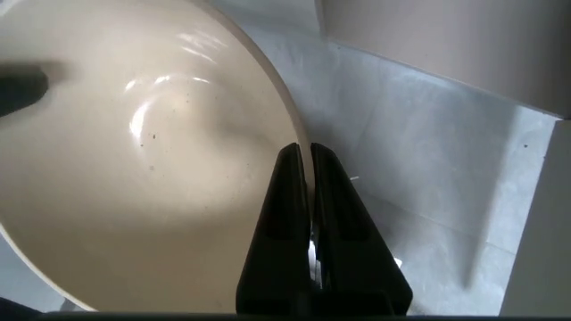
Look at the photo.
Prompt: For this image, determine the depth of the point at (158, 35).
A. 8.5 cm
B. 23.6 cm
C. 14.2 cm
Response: C

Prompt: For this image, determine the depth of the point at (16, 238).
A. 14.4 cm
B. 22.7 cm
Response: A

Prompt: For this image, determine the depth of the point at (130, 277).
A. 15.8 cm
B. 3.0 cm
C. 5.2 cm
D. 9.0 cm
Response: A

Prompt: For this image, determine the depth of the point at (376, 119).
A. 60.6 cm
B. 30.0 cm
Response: A

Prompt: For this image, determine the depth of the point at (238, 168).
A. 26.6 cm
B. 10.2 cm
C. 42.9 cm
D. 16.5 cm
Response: D

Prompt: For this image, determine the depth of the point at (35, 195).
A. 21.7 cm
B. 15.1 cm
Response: B

